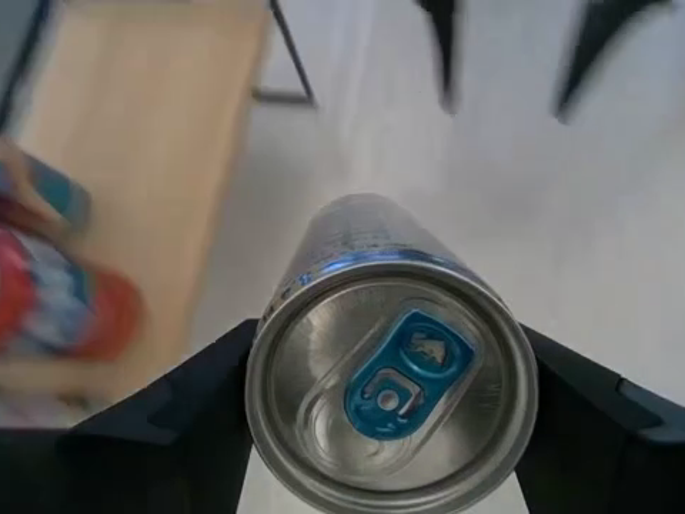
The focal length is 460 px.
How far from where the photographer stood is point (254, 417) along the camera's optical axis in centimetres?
8.1

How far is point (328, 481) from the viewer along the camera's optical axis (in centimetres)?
8.3

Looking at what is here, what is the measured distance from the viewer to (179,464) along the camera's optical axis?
2.33 inches

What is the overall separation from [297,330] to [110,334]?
244mm

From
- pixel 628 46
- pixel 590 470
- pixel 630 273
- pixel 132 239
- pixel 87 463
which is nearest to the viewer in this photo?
pixel 87 463

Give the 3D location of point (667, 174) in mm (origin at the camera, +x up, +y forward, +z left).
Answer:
(73, 430, -288)

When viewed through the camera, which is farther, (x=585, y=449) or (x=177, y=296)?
(x=177, y=296)

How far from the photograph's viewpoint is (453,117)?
0.471 metres

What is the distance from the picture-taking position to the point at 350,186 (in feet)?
1.535

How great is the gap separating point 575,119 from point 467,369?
448 millimetres

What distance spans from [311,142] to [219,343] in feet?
1.376

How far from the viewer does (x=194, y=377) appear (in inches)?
2.91

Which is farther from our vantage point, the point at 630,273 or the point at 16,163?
the point at 630,273

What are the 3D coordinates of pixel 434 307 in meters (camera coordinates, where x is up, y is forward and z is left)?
(-0.009, 0.081, -0.016)

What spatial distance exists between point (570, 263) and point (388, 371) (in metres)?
0.392

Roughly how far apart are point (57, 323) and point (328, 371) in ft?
0.710

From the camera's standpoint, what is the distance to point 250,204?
0.477m

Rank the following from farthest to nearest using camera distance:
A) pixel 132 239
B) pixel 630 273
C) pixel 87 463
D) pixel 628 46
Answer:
1. pixel 628 46
2. pixel 630 273
3. pixel 132 239
4. pixel 87 463

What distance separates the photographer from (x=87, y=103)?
1.178 feet

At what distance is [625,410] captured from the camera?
6.5cm

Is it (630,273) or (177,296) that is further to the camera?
(630,273)

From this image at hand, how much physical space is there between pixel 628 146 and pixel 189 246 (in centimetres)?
40.0

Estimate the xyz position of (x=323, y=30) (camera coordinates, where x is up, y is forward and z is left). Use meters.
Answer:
(0.253, 0.517, 0.023)
